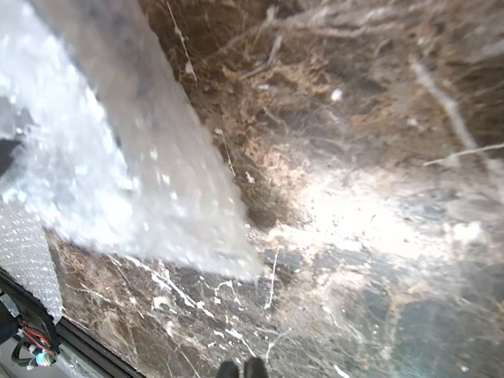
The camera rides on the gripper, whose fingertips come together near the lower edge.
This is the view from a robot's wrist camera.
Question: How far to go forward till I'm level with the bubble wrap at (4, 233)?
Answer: approximately 25.3 cm

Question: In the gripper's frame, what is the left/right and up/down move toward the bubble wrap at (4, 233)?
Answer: left by 28.5 cm, down by 11.5 cm

